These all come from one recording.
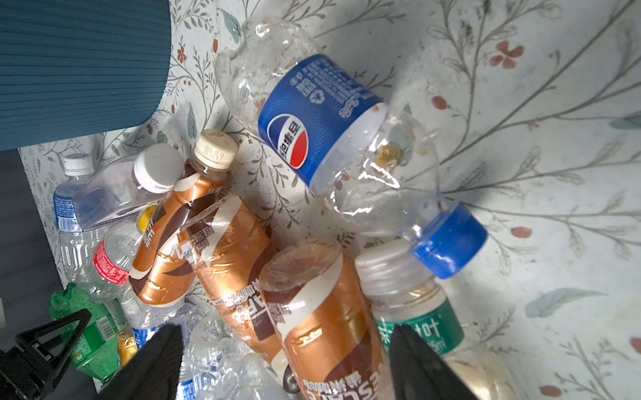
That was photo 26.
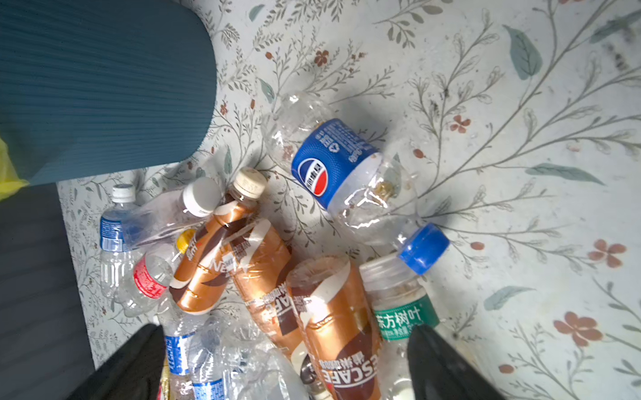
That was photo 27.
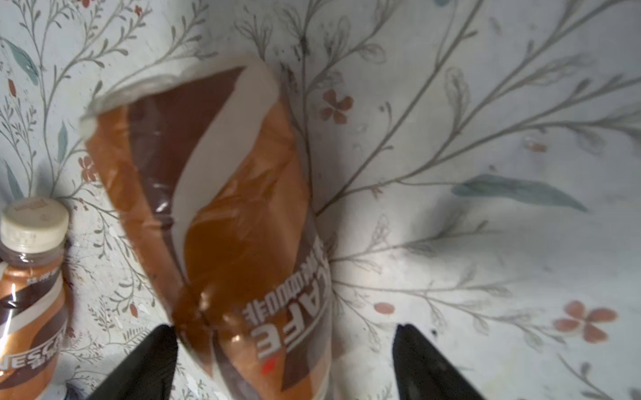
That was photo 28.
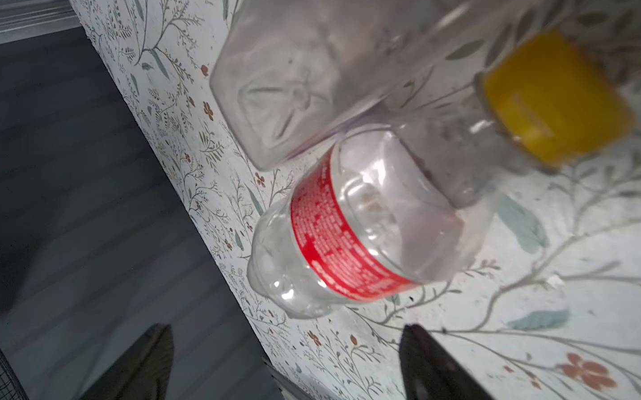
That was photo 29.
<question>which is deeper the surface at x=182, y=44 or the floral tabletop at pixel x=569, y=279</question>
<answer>The surface at x=182, y=44, it's more distant.</answer>
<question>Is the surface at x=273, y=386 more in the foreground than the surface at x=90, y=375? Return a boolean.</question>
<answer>False</answer>
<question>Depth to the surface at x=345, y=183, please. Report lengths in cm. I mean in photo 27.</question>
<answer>About 20.7 centimeters from the camera.</answer>
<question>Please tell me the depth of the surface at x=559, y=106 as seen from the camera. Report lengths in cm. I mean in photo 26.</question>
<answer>Its depth is about 13.9 centimeters.</answer>
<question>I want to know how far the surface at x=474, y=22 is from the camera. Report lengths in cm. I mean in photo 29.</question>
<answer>Roughly 9.6 centimeters from the viewpoint.</answer>
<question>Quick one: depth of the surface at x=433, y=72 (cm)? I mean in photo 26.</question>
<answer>Roughly 15.9 centimeters.</answer>
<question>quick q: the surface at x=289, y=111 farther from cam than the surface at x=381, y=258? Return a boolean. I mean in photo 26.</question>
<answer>False</answer>
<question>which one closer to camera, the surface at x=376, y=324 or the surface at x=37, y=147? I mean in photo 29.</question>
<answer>Looks like the surface at x=376, y=324.</answer>
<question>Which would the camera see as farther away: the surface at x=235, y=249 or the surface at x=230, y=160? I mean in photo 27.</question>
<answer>That's the surface at x=230, y=160.</answer>
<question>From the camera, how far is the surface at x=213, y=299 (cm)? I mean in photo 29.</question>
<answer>58.4 centimeters, roughly.</answer>
